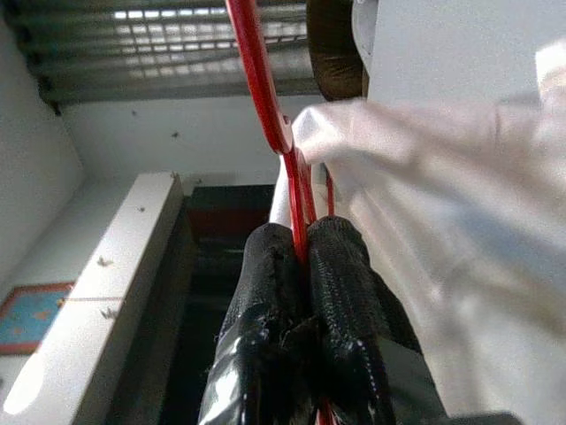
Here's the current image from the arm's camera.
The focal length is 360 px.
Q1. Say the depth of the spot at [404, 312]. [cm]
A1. The depth is 6.5cm.

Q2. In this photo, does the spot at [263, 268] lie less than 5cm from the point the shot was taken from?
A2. no

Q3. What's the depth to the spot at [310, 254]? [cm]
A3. Somewhere near 7.7cm.

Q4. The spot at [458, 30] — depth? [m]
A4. The spot at [458, 30] sits about 0.312m away.

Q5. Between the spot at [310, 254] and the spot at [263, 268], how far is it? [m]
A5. Close to 0.012m.

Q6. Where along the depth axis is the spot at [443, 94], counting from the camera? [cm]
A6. 33.4cm, roughly.

